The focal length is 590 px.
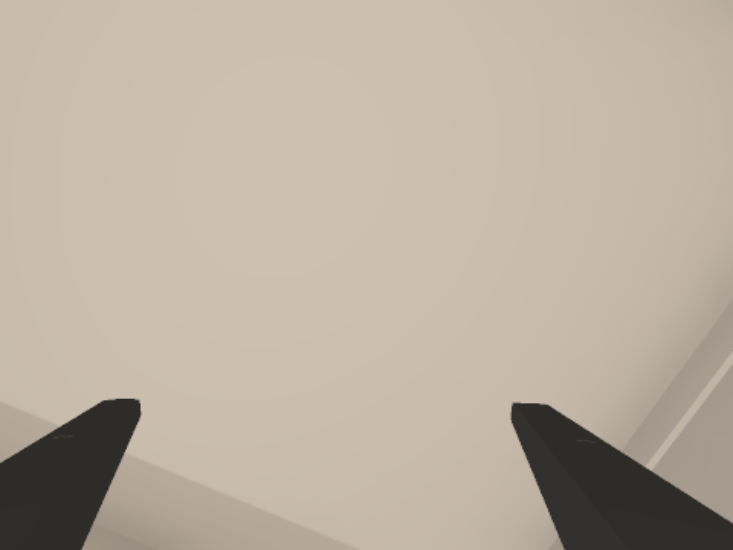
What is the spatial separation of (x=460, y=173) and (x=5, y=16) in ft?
0.395

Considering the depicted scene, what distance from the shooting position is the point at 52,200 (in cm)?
15.4

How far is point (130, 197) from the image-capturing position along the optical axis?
155 mm

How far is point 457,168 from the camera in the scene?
15.9 cm

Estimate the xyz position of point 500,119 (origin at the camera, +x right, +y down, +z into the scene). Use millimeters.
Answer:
(35, -40, 156)

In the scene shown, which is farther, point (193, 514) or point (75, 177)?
point (193, 514)

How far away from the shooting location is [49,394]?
0.560 ft

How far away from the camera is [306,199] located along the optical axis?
6.24 inches

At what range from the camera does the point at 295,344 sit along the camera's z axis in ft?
0.559

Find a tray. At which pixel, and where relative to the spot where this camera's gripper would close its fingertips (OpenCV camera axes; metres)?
(315, 245), offset (-0.006, -0.034, 0.049)

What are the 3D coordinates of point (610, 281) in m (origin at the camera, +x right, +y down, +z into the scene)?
(0.068, 0.002, 0.170)

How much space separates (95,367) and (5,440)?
39mm

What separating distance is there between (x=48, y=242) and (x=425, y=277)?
0.342ft

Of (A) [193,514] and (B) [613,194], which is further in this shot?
(A) [193,514]

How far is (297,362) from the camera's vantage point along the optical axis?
0.172 metres

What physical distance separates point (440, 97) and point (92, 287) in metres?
0.108

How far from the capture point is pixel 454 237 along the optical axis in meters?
0.164
